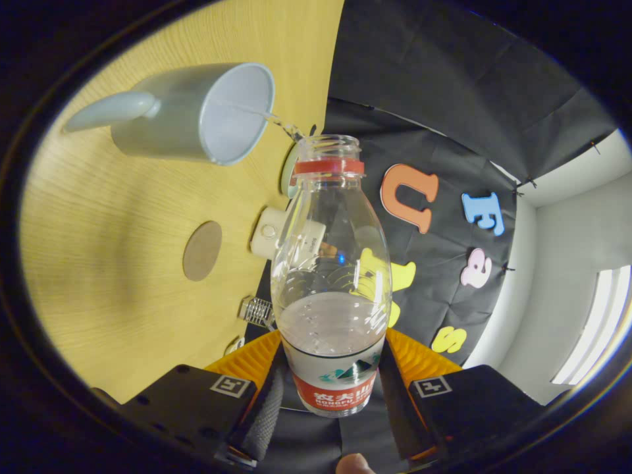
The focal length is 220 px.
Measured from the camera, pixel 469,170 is 99 cm away.
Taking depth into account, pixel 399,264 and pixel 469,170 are 82 cm apart.
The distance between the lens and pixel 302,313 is 9 cm.
